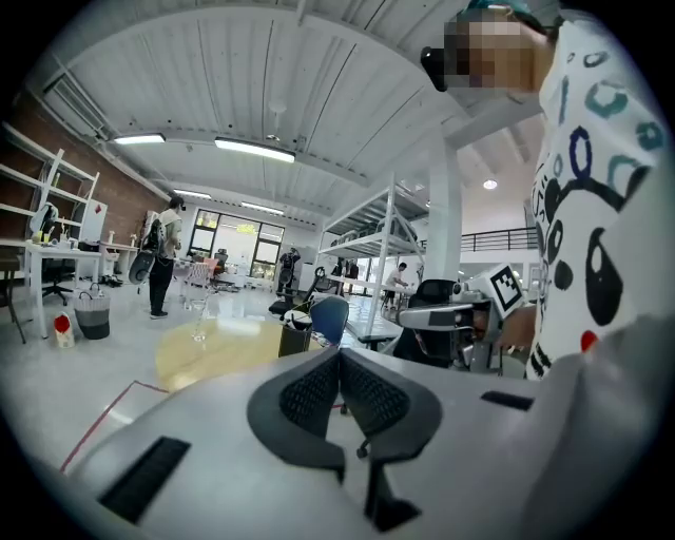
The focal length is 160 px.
I wonder if the spot at pixel x=273, y=286 is further away from the camera than the spot at pixel x=263, y=138. Answer yes or no.

yes

I wonder if the spot at pixel x=312, y=255 is further away from the camera than the spot at pixel x=403, y=179. Answer yes or no.

yes

I wonder if the spot at pixel x=216, y=161 is further away from the camera than the spot at pixel x=359, y=210. Answer yes or no.

yes

Tell me the distance from the viewpoint to the spot at pixel x=208, y=358. Reply in plain English.

The spot at pixel x=208, y=358 is at a depth of 0.4m.

Between the spot at pixel x=312, y=255 and the spot at pixel x=208, y=358, how far is it? Reply in plain English.

The distance separating the spot at pixel x=208, y=358 and the spot at pixel x=312, y=255 is roughly 5.4m.

